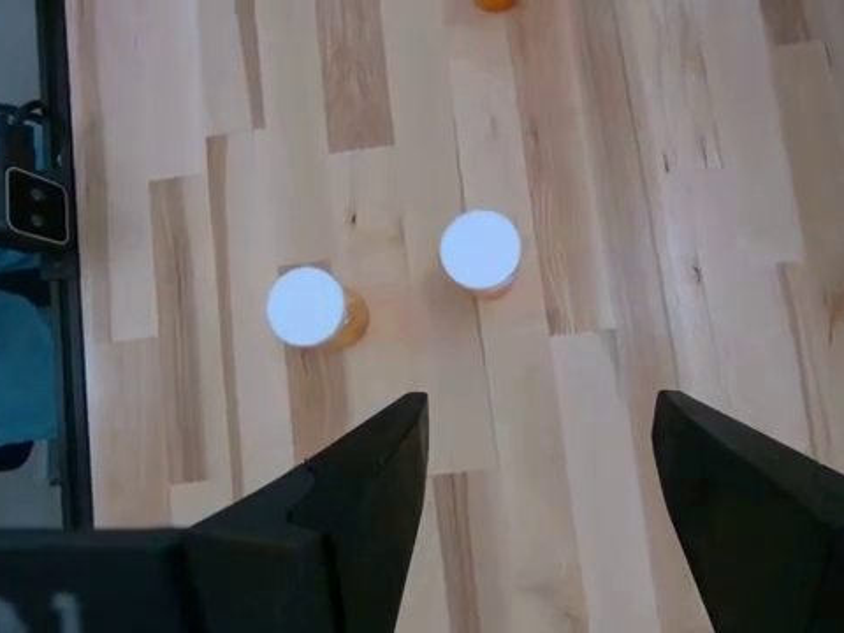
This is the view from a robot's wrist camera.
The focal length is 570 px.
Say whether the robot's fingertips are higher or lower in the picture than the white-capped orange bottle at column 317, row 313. lower
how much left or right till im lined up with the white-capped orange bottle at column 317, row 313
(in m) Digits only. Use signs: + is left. +0.108
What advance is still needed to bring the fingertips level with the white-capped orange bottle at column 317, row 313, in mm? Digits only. 204
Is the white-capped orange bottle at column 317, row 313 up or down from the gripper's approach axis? down
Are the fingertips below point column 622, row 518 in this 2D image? no
